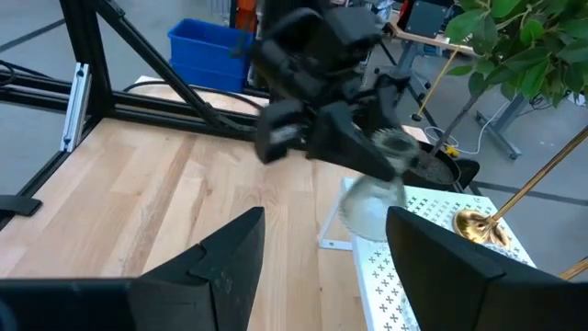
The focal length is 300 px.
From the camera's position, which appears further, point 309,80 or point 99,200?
point 99,200

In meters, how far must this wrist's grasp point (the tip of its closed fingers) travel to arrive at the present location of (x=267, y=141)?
0.136

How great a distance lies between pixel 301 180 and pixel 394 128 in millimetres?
309

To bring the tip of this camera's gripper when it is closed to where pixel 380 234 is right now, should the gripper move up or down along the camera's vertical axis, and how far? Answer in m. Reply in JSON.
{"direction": "down", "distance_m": 0.042}

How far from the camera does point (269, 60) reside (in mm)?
297

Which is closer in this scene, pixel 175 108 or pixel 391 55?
pixel 175 108

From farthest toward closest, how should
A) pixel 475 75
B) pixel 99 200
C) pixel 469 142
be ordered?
1. pixel 469 142
2. pixel 99 200
3. pixel 475 75

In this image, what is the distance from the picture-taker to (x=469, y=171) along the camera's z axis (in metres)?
0.674

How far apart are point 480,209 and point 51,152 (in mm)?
657

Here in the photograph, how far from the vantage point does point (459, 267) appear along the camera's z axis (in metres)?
0.065

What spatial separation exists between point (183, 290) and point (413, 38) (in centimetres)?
222.5

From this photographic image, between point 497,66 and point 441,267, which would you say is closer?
point 441,267

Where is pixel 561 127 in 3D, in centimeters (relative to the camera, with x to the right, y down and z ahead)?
(298.4, -45.1, 329.3)

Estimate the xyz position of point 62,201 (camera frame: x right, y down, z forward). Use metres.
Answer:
(-0.334, 0.049, 0.422)

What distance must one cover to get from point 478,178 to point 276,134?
2.415 meters

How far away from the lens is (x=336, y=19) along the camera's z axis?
235mm

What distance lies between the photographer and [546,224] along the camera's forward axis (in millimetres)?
1976

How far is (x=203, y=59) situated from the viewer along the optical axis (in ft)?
6.695

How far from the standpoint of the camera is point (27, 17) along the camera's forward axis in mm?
2508

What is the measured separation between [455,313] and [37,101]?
0.727 m

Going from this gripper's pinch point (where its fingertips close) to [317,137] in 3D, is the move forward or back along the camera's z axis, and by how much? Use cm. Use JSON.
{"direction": "forward", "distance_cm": 14.2}

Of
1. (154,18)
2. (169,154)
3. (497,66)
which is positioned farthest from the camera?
(154,18)

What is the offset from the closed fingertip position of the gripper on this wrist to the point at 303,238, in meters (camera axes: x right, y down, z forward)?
(0.003, 0.092, 0.357)

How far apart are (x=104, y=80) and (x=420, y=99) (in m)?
2.968

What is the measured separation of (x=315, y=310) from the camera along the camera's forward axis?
38.5cm

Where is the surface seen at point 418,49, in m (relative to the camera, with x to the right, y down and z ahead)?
(1.181, -1.132, 2.828)

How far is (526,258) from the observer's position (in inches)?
13.45
